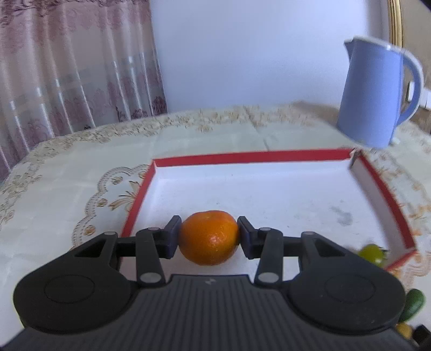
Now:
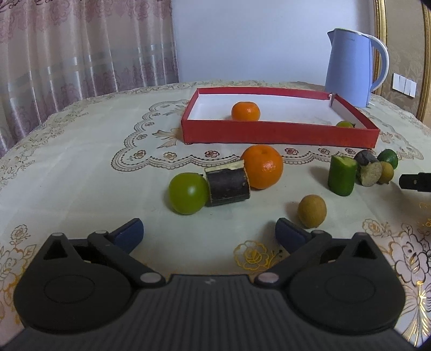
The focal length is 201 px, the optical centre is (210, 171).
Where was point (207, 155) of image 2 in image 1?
hidden
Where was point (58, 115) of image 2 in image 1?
[18, 170]
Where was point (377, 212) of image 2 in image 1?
out of view
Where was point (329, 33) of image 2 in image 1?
[346, 44]
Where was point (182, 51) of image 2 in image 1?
[165, 60]
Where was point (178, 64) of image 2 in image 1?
[162, 74]
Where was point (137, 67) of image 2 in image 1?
[114, 85]
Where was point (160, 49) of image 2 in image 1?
[141, 59]
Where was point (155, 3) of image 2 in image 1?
[131, 7]
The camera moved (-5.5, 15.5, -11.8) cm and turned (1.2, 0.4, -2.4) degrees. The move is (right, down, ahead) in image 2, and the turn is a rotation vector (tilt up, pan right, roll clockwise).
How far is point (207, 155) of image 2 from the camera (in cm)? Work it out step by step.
Same point in image 1: hidden, so can't triangulate
Depth ~ 24.2 cm
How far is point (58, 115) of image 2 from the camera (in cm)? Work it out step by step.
Same point in image 1: (18, 170)
Lens distortion: too large to triangulate
Depth ~ 47.9 cm
